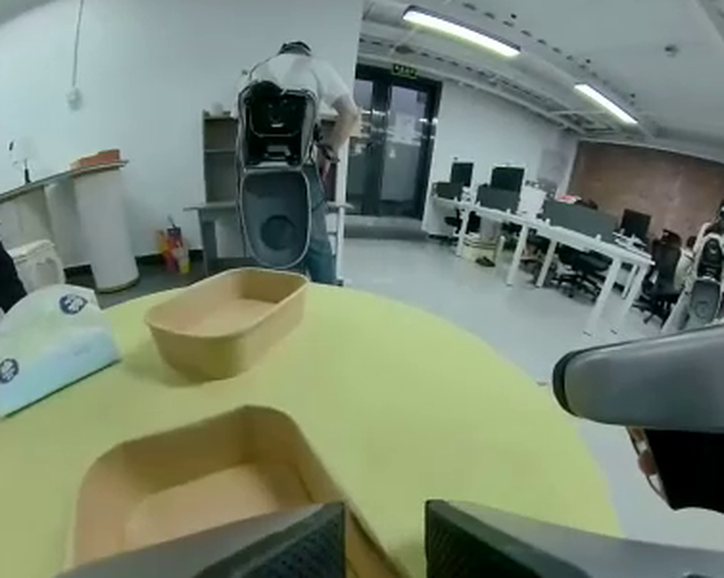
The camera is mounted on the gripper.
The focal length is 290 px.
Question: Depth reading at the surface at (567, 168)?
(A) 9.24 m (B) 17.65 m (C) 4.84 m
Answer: (C)

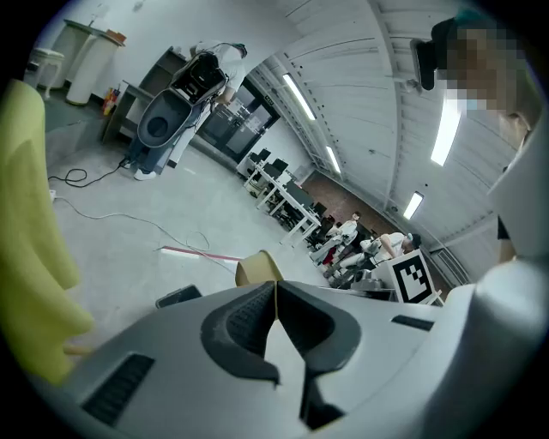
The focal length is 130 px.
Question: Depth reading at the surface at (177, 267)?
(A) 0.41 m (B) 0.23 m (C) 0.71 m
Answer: (C)

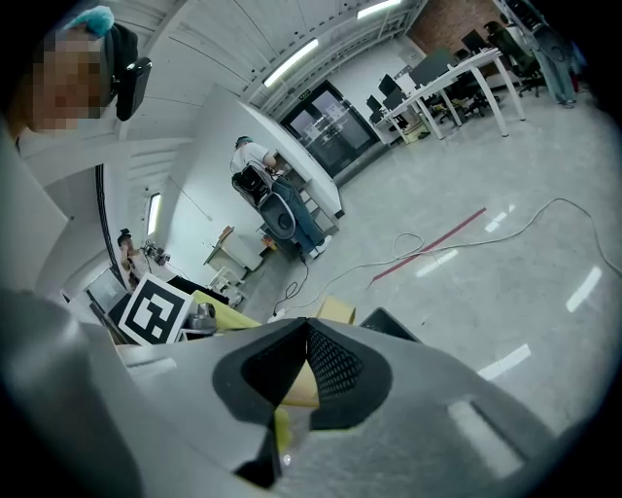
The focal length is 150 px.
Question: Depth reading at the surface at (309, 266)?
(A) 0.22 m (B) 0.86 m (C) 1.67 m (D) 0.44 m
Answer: (C)

